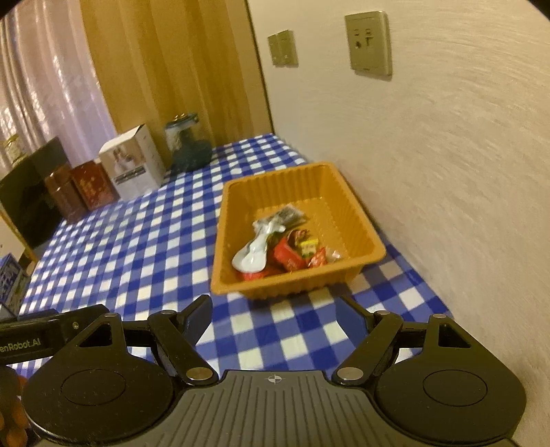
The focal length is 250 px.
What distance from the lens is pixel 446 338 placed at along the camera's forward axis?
0.072 meters

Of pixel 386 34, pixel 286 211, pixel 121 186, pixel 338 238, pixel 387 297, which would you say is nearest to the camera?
pixel 386 34

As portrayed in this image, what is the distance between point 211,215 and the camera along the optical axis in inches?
21.17

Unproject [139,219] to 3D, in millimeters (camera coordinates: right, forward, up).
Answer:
(-346, 598, 47)

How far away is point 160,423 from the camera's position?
0.038 meters

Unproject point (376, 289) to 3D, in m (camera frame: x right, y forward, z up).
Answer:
(0.138, 0.325, -0.069)

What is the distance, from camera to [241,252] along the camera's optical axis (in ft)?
1.188

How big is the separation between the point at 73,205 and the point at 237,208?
62.6 centimetres

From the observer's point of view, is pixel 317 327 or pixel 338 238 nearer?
pixel 317 327

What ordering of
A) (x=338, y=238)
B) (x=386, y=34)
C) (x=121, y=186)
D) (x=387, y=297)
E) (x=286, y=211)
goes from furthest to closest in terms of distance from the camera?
(x=121, y=186)
(x=286, y=211)
(x=338, y=238)
(x=387, y=297)
(x=386, y=34)

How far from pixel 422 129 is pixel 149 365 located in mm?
309

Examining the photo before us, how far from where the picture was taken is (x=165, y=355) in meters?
0.065

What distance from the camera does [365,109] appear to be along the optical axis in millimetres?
326

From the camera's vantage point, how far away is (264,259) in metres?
0.340

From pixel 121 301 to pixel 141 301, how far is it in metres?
0.048

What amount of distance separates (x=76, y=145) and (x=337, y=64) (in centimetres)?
175.8

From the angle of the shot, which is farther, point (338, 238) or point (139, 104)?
point (139, 104)

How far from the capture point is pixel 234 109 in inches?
30.25

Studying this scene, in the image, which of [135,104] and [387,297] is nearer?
[387,297]

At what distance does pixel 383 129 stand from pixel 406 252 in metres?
0.182

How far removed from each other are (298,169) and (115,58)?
2.215 feet

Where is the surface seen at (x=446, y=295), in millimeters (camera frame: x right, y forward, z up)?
(225, 276, -76)

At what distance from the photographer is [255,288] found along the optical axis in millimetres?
291
